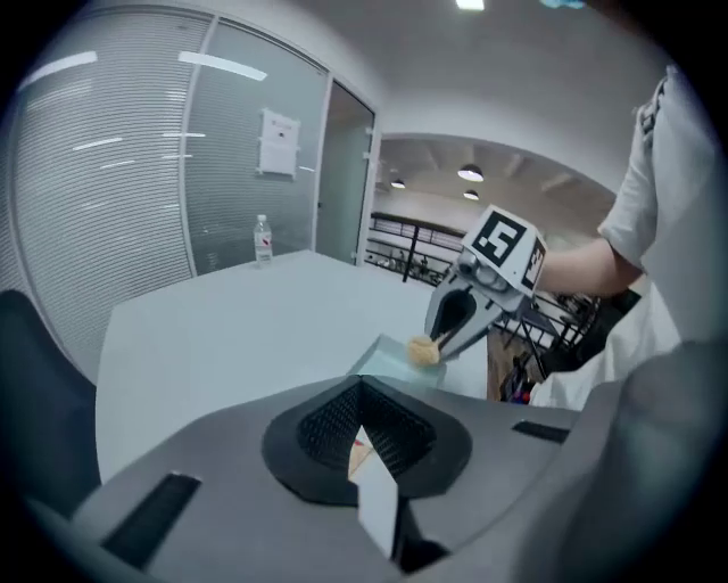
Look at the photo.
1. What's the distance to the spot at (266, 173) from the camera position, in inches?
37 inches.
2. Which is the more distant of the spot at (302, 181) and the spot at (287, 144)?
The spot at (302, 181).
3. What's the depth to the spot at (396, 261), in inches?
100 inches.
